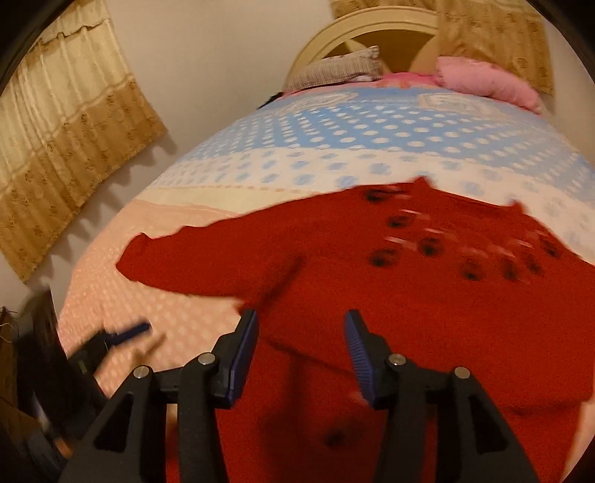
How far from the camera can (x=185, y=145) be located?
1503 millimetres

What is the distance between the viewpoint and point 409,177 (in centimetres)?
28.0

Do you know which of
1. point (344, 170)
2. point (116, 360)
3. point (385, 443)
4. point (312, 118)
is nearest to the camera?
point (385, 443)

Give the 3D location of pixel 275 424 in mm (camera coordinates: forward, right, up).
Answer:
(132, -18, -122)

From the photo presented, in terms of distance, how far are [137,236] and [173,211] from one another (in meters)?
0.098

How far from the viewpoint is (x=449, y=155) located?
11.86 inches

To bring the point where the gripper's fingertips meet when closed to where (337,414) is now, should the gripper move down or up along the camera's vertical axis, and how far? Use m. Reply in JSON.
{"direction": "down", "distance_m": 0.072}

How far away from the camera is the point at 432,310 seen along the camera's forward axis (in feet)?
0.506

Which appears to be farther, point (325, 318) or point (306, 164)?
point (306, 164)

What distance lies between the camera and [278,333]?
0.176 metres

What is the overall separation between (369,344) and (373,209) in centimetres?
19.8

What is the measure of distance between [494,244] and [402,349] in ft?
0.509

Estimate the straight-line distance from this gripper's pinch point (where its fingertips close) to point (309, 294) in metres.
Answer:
0.063

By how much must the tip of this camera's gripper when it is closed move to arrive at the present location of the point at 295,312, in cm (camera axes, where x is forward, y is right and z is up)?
(5.5, -0.5, -1.0)

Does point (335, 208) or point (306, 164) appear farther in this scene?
point (306, 164)

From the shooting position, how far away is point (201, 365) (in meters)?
0.069

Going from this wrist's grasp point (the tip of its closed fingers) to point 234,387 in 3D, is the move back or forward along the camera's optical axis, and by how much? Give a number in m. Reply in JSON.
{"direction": "back", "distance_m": 0.063}

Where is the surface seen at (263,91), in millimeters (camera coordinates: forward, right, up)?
(1683, -335, 1502)

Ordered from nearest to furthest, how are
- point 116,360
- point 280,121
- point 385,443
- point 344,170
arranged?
point 385,443, point 116,360, point 344,170, point 280,121

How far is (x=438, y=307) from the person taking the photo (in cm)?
15.4

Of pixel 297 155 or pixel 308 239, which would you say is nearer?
pixel 308 239

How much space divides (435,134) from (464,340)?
16.80 inches

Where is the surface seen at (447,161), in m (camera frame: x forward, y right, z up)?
(0.288, 0.237, 0.153)

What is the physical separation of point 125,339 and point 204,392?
0.198 meters

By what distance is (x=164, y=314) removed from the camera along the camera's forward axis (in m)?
0.240

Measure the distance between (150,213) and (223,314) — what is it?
0.449 m

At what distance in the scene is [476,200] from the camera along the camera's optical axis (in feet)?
0.706
